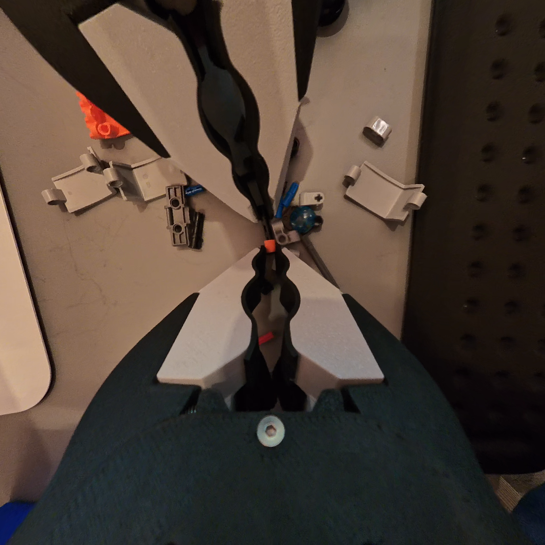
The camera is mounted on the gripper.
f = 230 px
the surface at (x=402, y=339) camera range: 6 inches
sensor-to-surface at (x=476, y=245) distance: 5 inches
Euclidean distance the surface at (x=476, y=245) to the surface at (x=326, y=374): 5 inches
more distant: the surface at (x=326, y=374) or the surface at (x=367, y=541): the surface at (x=326, y=374)
